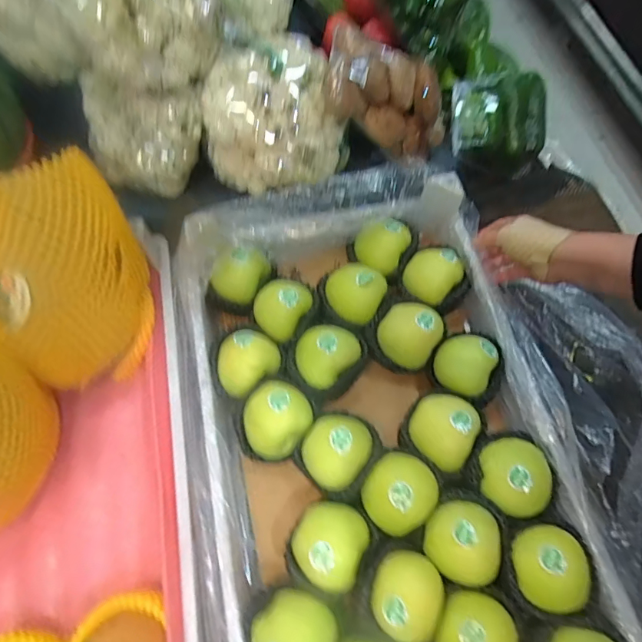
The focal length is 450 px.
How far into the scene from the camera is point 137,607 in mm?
449

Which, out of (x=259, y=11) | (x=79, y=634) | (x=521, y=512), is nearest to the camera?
(x=79, y=634)

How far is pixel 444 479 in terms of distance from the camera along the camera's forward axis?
513mm

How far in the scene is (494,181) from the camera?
0.736 meters

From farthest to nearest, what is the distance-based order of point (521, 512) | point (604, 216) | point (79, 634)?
point (604, 216) > point (521, 512) > point (79, 634)

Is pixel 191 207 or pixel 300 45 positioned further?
pixel 191 207

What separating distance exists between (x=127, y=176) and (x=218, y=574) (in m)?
0.489

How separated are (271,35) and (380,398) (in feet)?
1.561

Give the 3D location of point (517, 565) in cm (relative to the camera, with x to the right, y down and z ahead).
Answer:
(20.5, 25.4, 47.0)

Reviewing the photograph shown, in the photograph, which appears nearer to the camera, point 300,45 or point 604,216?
point 300,45

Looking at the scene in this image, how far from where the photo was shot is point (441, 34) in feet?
2.275

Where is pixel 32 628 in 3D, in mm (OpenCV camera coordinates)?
(-300, 320, 470)

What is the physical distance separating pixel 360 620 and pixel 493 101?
0.652 metres

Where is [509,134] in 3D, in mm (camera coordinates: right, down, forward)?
(275, -272, 661)

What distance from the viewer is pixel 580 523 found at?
48.1 centimetres

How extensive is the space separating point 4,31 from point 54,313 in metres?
0.349

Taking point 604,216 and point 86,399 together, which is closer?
point 86,399

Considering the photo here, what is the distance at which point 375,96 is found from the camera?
52.2cm

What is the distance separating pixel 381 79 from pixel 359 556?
0.517m

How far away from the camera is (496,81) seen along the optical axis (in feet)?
2.208

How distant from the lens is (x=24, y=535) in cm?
51.7

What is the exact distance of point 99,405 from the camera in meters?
0.574

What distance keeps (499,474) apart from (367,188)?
0.379 meters
